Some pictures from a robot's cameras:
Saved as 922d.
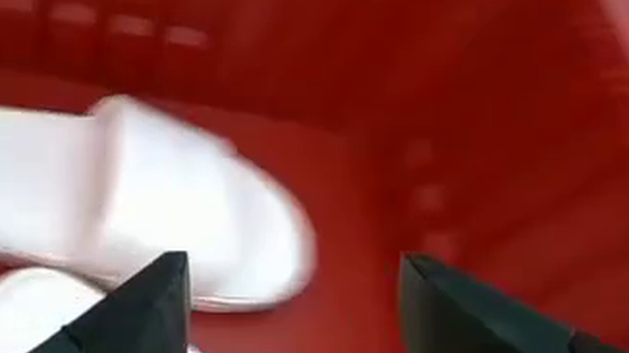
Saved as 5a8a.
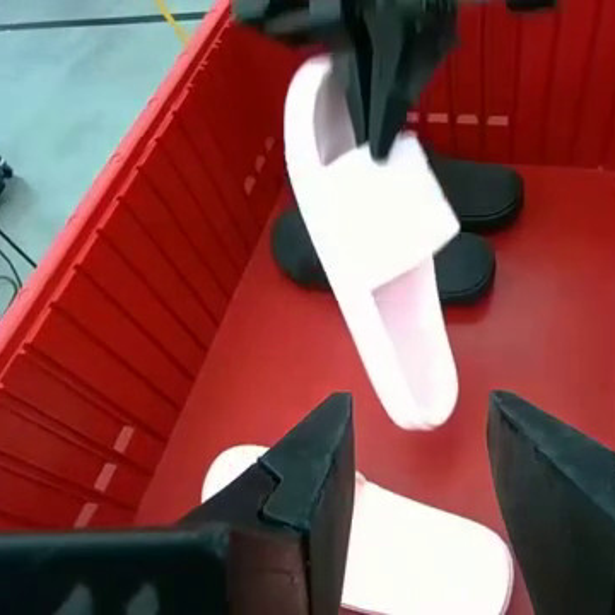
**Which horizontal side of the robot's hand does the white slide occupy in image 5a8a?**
right

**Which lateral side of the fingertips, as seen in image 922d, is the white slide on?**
left

